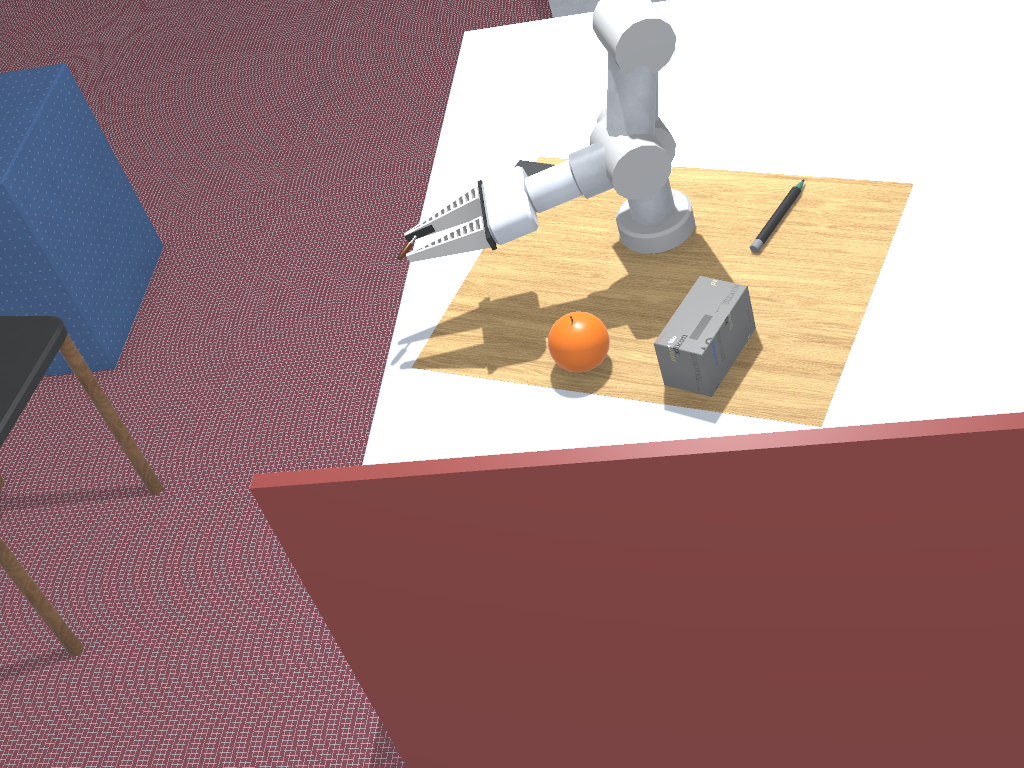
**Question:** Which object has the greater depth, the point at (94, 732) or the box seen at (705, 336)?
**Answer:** The point at (94, 732)

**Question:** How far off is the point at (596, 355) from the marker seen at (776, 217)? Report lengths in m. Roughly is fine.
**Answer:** 0.3m

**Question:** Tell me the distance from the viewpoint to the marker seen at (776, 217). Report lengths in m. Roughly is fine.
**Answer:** 2.0m

